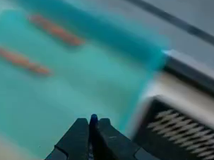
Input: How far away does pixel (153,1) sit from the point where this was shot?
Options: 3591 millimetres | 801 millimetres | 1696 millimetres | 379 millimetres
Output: 1696 millimetres
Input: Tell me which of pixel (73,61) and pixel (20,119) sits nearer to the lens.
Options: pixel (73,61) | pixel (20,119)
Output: pixel (20,119)
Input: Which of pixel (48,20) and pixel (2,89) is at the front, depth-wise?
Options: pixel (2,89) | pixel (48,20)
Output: pixel (2,89)
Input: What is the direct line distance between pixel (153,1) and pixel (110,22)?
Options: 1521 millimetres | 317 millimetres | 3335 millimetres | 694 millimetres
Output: 1521 millimetres
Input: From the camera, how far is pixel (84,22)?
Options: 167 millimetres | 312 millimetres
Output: 312 millimetres
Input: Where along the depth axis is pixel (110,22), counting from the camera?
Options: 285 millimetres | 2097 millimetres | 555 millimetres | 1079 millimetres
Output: 285 millimetres
